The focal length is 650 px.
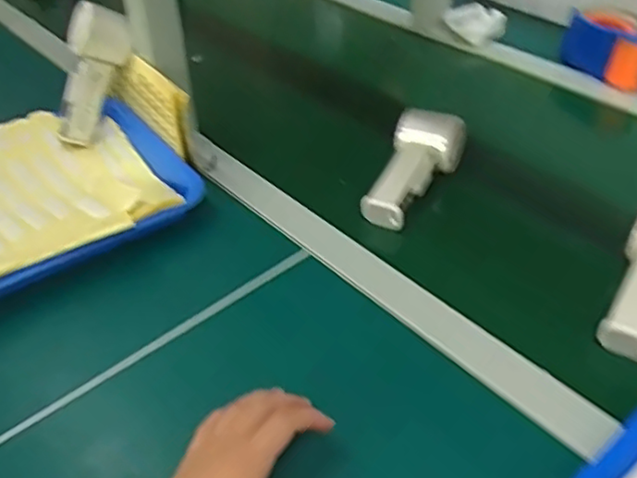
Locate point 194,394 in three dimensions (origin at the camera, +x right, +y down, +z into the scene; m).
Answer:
(-0.115, 0.144, 0.587)

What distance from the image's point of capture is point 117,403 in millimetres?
532

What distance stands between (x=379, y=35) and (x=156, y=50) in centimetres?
98.4

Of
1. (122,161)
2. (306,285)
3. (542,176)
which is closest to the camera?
(306,285)

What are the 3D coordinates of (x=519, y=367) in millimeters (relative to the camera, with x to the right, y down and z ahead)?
(218, 141, 723)

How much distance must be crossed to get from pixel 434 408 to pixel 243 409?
319 mm

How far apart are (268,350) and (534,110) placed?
1.908ft

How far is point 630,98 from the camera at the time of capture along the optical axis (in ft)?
2.83

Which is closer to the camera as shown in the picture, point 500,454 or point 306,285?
point 306,285

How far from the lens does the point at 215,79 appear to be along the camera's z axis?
1.62m

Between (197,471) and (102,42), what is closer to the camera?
(197,471)

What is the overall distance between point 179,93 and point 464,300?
637 mm

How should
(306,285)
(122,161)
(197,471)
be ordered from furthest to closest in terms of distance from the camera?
(122,161) → (306,285) → (197,471)

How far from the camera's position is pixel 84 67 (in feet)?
2.28

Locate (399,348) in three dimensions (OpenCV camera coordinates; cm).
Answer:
(8.5, 11.6, 69.2)

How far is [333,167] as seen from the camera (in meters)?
1.78

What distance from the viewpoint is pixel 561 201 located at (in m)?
1.02

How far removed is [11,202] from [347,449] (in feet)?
1.49

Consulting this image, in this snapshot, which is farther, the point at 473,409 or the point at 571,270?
the point at 571,270

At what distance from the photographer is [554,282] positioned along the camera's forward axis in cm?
103.8

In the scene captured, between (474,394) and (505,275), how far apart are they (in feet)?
1.32

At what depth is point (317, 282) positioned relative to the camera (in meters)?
0.63

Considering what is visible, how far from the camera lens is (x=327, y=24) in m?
1.56
